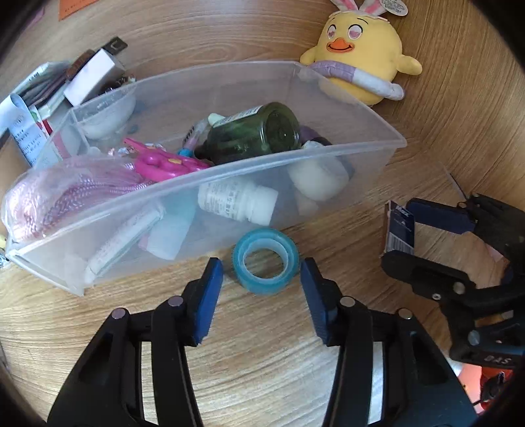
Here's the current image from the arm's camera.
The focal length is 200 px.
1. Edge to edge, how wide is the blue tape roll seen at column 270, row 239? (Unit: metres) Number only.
0.039
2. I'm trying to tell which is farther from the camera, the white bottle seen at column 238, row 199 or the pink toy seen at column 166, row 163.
pink toy
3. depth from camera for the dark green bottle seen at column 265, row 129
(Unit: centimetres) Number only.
10.1
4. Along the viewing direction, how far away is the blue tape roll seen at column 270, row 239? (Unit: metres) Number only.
0.124
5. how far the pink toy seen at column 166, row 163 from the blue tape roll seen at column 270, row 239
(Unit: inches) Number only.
3.3
